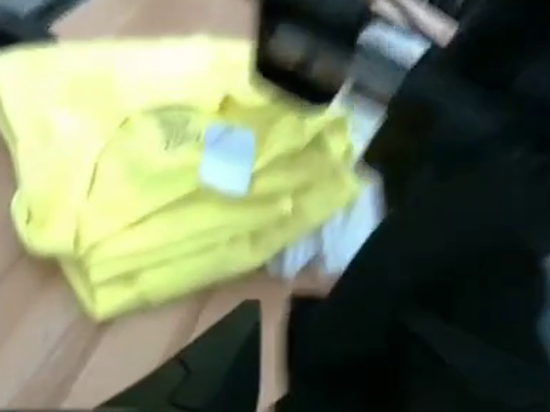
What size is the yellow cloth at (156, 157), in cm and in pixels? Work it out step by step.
Physical span: about 21.6 cm
Edges: (15, 194), (337, 112)
Span in pixels = sqrt((337 - 15)^2 + (194 - 112)^2) = 332 px
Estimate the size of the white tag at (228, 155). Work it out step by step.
Physical span: about 4.5 cm
Edges: (222, 192), (233, 125)
Span in pixels = sqrt((233 - 222)^2 + (192 - 125)^2) = 68 px
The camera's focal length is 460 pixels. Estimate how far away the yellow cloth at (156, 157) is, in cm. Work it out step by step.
Depth = focal length * physical span / span in pixels = 460 * 21.6 / 332 = 29.9 cm
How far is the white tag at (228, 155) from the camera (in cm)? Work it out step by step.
Depth = focal length * physical span / span in pixels = 460 * 4.5 / 68 = 30.4 cm
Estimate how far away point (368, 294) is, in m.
0.11
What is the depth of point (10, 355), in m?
0.27
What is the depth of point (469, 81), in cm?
13.4
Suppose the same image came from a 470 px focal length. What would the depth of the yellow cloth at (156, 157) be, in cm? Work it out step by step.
Depth = focal length * physical span / span in pixels = 470 * 21.6 / 332 = 30.6 cm
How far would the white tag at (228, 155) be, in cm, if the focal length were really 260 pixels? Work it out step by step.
Depth = focal length * physical span / span in pixels = 260 * 4.5 / 68 = 17.2 cm
